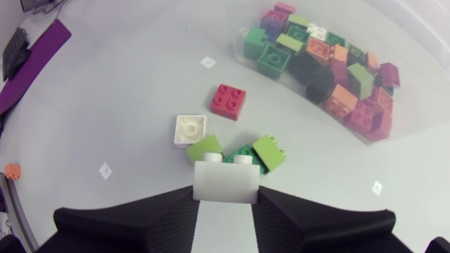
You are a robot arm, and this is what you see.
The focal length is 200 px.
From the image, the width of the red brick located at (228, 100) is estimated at 3 cm.
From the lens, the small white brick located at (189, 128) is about 21 cm away.
